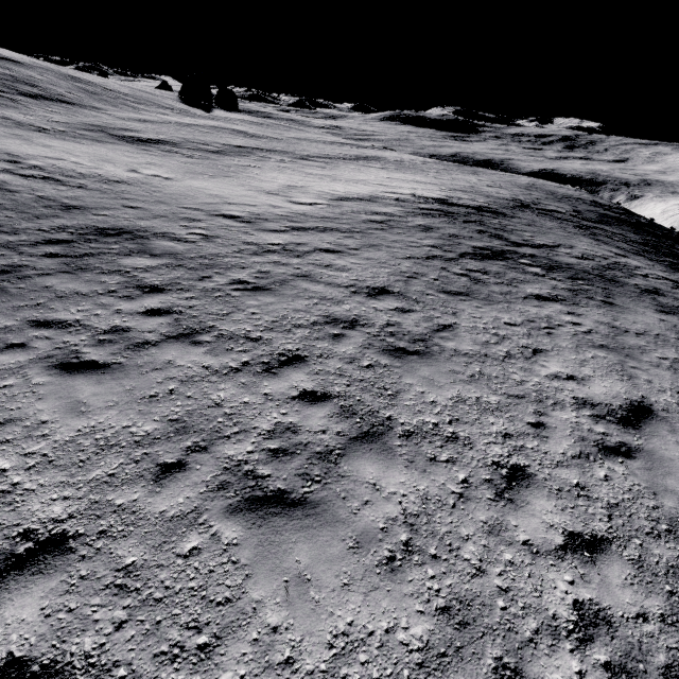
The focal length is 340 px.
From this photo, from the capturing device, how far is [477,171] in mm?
40969

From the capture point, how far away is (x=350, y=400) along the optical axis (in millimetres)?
5805

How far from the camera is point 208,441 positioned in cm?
476

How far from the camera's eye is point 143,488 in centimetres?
410

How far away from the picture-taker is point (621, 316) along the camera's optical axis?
11.0 m

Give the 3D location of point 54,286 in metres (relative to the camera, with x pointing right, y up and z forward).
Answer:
(-6.38, 1.18, 7.61)

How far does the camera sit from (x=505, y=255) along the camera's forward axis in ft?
48.0

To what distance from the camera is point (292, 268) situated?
1011 cm

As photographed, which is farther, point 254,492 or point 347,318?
point 347,318

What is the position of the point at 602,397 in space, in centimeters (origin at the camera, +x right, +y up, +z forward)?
(533, -117, 689)

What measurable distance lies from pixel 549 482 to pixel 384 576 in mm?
2910

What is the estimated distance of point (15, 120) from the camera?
74.8ft

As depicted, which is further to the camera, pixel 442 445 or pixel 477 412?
pixel 477 412

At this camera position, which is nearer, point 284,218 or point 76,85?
point 284,218

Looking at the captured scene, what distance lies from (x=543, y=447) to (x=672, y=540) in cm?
173

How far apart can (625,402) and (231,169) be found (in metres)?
23.6

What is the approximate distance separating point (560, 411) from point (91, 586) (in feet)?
23.9

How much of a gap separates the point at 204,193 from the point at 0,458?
1476cm

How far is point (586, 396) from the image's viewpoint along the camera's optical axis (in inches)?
269

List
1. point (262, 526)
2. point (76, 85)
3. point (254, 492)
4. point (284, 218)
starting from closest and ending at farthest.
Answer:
1. point (262, 526)
2. point (254, 492)
3. point (284, 218)
4. point (76, 85)

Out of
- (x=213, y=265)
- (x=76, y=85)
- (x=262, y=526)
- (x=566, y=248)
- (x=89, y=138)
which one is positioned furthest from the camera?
(x=76, y=85)

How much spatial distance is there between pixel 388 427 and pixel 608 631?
126 inches

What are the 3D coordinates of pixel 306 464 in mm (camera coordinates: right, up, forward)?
(-459, -1711, 4660)
